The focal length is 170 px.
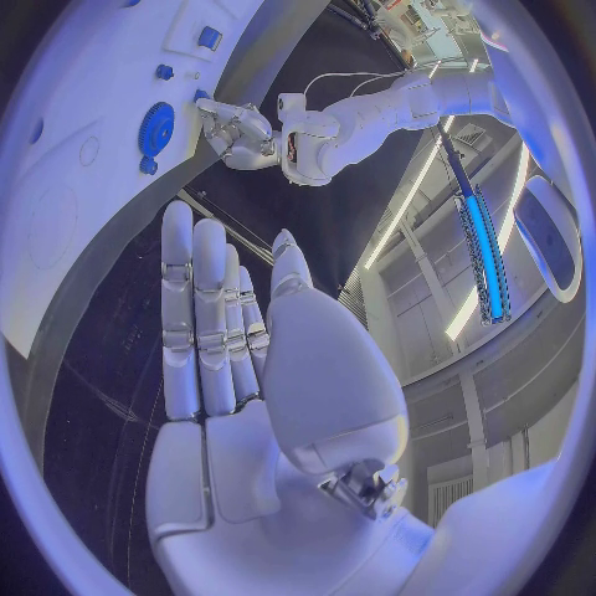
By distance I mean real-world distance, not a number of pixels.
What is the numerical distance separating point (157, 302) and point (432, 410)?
2.85 metres

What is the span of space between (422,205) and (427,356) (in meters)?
2.43

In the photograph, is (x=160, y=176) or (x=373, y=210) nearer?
(x=160, y=176)

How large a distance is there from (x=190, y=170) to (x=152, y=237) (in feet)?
1.83

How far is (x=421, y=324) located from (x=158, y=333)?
295.7cm

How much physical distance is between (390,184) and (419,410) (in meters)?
2.21

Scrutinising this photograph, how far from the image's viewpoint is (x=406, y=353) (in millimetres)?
2126

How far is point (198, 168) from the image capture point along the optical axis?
1.132 ft

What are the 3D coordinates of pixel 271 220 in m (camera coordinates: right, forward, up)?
(-0.149, 1.120, 0.430)

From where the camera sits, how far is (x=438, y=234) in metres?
2.10

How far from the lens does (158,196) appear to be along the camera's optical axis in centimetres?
23.0

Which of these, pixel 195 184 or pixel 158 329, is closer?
pixel 158 329

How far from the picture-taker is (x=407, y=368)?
2.05m

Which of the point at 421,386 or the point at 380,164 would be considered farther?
the point at 421,386

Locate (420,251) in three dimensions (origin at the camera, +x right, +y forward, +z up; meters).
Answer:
(1.857, 1.986, 0.531)

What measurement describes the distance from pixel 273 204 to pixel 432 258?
8.556 ft

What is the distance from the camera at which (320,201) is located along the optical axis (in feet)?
3.71

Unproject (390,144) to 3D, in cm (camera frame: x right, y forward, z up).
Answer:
(80.0, 101.3, 99.8)

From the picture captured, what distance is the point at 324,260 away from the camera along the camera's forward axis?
4.303 ft

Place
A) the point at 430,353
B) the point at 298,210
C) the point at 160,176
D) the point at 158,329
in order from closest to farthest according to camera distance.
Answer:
the point at 160,176
the point at 158,329
the point at 298,210
the point at 430,353

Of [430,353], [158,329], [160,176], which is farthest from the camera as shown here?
[430,353]

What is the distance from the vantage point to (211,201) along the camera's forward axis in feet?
3.14

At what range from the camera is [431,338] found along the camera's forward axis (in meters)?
1.92
